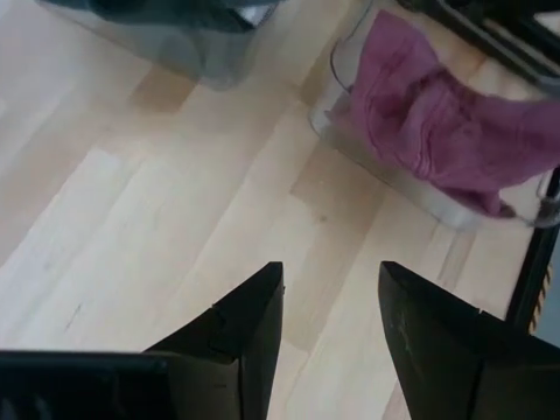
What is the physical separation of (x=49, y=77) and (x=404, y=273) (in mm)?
404

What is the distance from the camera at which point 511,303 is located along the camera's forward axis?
431 mm

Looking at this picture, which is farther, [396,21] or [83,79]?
[83,79]

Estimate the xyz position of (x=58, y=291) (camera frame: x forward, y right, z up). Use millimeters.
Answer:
(336, -197, -72)

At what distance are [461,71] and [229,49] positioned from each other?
31.5 cm

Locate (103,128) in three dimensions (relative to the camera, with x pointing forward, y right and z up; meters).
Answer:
(0.372, -0.173, 0.079)

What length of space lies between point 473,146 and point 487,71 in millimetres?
253

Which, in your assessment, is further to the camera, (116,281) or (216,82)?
(216,82)

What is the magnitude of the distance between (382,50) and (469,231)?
244mm

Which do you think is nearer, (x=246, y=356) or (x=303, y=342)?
(x=246, y=356)

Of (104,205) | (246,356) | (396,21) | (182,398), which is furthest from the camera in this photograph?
(104,205)

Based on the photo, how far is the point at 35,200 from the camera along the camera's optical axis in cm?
34.5

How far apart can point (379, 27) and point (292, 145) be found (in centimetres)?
14.8

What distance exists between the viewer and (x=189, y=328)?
0.222ft

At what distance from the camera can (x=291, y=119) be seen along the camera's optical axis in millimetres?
418

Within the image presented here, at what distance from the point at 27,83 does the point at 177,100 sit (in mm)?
140

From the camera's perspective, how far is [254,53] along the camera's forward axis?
1.394 feet

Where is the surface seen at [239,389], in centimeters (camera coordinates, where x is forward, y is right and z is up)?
(6.4, -0.7, -3.1)

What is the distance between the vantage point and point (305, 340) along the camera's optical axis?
37.2 cm

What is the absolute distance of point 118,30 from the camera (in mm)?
385

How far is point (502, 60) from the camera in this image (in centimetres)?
49.1

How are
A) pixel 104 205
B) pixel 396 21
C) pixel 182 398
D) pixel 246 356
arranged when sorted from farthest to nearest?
pixel 104 205, pixel 396 21, pixel 246 356, pixel 182 398

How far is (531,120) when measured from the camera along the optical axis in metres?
0.30
